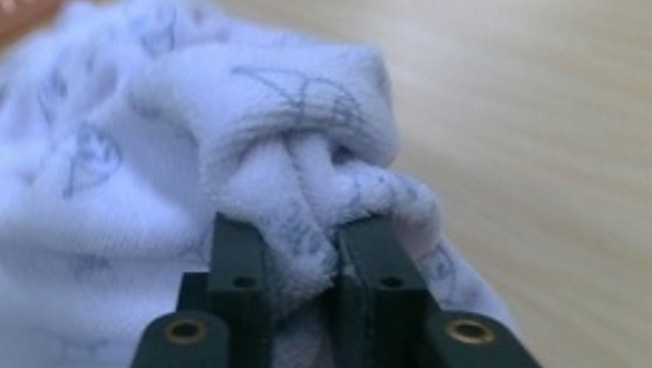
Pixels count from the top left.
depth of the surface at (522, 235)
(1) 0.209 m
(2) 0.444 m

(1)

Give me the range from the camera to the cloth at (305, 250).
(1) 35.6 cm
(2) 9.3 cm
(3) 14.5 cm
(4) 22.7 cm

(2)

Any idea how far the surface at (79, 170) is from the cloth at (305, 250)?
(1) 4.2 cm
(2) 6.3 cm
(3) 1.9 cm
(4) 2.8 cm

(2)

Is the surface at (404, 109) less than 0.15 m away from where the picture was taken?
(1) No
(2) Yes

(1)

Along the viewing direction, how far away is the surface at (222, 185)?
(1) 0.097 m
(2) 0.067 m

(1)

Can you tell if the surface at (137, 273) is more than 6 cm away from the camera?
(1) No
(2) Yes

(2)

